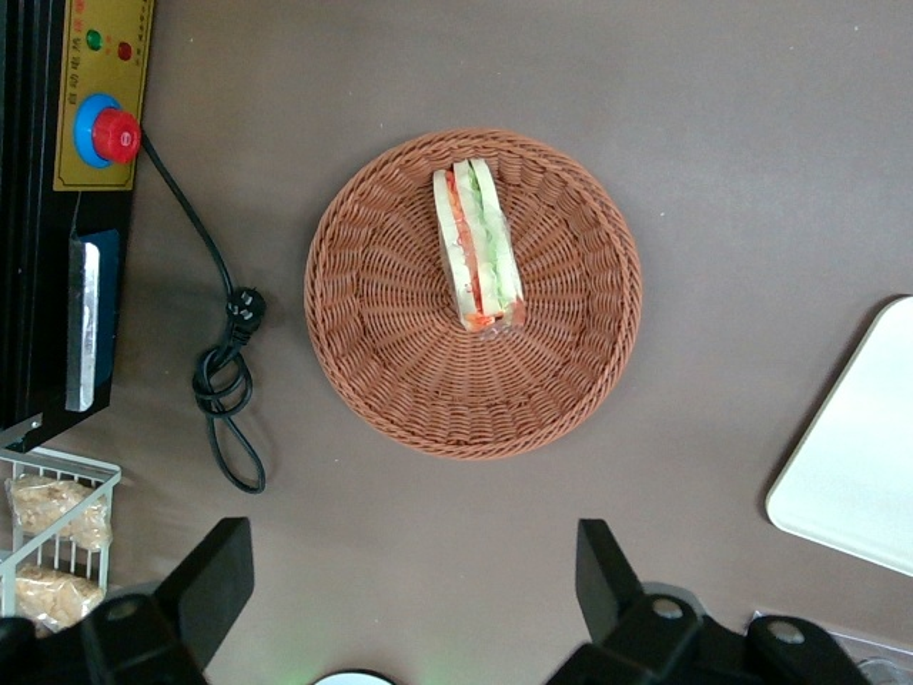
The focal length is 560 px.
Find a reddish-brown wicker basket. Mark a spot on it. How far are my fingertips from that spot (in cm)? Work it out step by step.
Where the fingertips would meet: at (419, 527), depth ≈ 16.3 cm
Reddish-brown wicker basket: at (385, 370), depth ≈ 54.6 cm
Forward = object depth - fingertip depth = 54.6 - 16.3 = 38.3 cm
Right of the fingertips ≈ -6.1 cm
Down from the fingertips ≈ -3.2 cm
Distance = √(forward² + right² + down²) = √(38.3² + (-6.1)² + (-3.2)²) = 38.9 cm
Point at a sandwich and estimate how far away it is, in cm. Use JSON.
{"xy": [480, 246], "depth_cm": 42.5}
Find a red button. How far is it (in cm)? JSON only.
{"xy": [117, 136], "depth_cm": 44.5}
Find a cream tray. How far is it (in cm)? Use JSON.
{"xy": [856, 470], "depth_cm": 55.9}
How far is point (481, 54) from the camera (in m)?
0.476
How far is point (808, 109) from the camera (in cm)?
47.3
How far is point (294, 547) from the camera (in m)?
0.629
